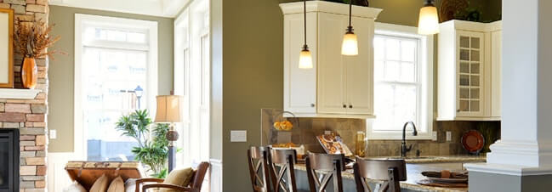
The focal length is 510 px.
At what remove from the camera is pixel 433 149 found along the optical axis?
617 centimetres

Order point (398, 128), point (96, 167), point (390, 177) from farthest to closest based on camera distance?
1. point (398, 128)
2. point (96, 167)
3. point (390, 177)

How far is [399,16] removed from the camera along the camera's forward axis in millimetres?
6008

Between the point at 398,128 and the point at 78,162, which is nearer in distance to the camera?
the point at 78,162

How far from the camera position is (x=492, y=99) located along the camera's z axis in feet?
20.0

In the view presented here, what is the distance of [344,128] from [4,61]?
369 centimetres

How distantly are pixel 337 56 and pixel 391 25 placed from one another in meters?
1.15

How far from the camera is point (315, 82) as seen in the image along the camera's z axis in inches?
198

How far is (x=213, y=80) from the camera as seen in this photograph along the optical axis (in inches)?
204

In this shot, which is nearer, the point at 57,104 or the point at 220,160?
the point at 220,160

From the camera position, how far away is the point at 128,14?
715 centimetres

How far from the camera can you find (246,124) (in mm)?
5031

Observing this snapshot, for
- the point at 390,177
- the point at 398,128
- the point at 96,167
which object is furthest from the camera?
the point at 398,128

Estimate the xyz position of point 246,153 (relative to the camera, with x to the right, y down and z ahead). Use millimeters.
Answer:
(-290, 560, 5016)

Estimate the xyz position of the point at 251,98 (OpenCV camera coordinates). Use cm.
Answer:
(-24, 3, 506)

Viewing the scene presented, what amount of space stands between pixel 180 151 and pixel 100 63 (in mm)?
1655

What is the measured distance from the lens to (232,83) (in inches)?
197

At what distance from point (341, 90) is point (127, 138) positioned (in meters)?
3.44

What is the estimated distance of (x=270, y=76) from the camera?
5.17 meters

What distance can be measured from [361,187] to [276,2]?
2.88 meters

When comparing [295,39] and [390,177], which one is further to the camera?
[295,39]

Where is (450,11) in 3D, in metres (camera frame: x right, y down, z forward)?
(2.09, -1.01, 6.16)

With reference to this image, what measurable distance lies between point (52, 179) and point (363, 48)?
13.7 feet
